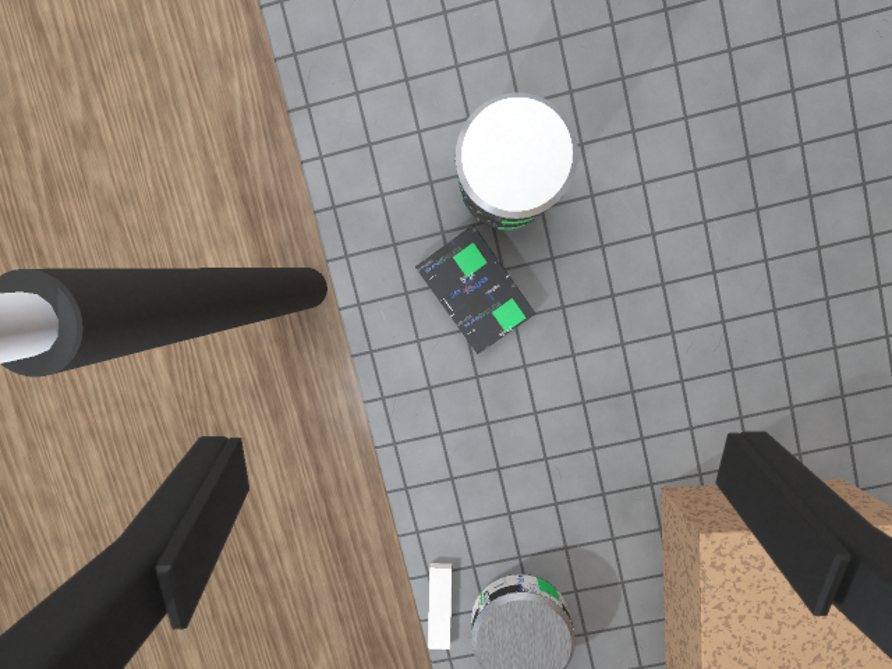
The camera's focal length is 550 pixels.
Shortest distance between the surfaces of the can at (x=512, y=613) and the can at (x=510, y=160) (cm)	29.2 centimetres
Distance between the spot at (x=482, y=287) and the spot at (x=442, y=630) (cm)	29.9 centimetres
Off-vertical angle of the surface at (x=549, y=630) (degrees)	90°
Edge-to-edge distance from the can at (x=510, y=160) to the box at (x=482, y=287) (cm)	0.5 centimetres
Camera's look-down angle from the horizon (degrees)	82°
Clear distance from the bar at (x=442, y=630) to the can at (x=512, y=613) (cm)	1.8 centimetres
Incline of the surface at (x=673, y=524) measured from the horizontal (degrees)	90°
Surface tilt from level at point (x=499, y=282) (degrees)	0°
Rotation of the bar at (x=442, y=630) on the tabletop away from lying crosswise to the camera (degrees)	89°
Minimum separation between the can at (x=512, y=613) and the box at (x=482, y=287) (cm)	19.5 centimetres
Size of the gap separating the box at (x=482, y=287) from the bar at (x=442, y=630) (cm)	18.8 centimetres
